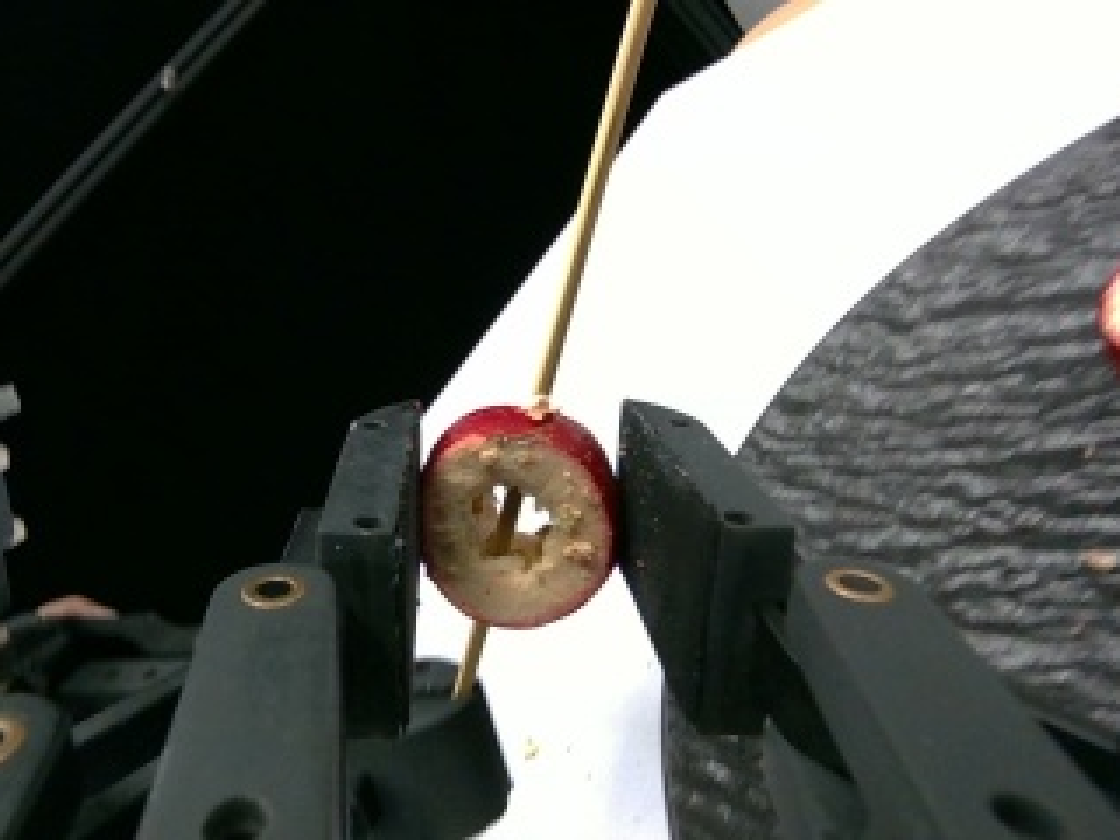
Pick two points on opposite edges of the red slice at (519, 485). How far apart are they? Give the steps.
Physical span ~ 2.6 cm
Endpoints: (519, 411), (519, 624)
Apparent span = 624 - 411 = 213 px
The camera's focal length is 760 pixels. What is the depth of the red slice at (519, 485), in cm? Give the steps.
Distance from the camera = focal length * physical span / apparent span = 760 * 2.6 / 213 = 9.3 cm
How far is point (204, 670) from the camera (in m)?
0.06
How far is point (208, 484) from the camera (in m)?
1.23
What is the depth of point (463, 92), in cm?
134.5
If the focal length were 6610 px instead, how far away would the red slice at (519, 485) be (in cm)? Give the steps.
Distance from the camera = focal length * physical span / apparent span = 6610 * 2.6 / 213 = 80.7 cm
